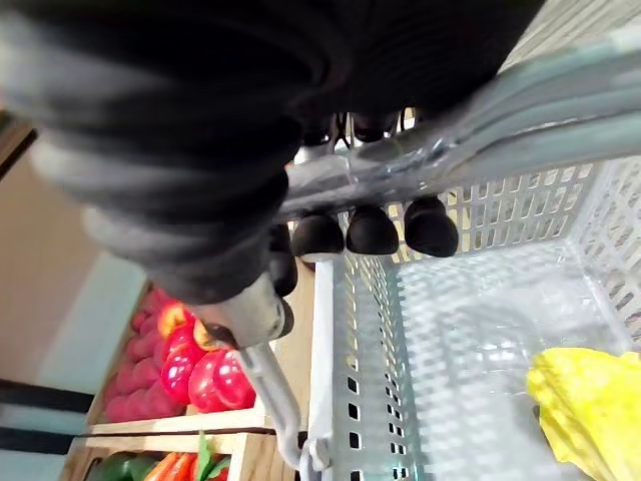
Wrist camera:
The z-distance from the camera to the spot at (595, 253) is 29.0 cm.
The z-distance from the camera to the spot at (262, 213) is 6.1 cm.
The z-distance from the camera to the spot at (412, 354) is 31.6 cm.
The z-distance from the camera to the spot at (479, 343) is 30.3 cm.
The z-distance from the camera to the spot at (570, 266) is 30.8 cm.
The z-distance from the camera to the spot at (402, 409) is 27.1 cm.
